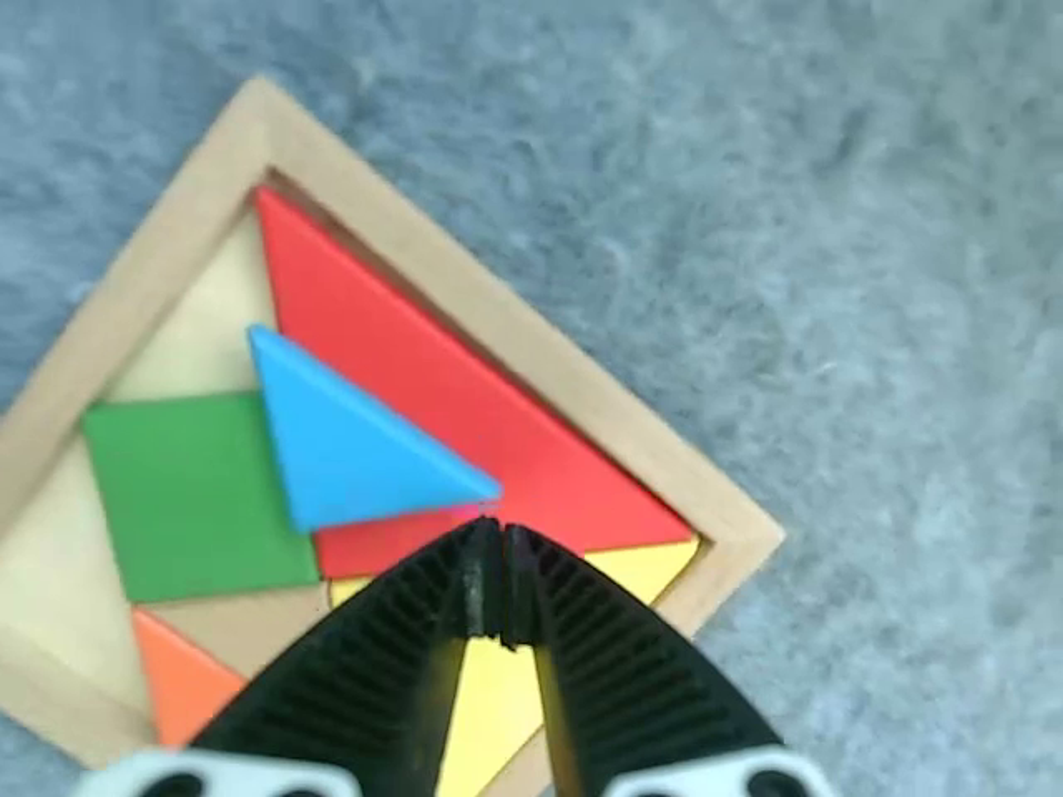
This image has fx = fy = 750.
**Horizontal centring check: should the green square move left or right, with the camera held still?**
right

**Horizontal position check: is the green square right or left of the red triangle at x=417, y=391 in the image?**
left

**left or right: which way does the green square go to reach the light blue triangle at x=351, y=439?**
right

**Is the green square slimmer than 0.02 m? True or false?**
False

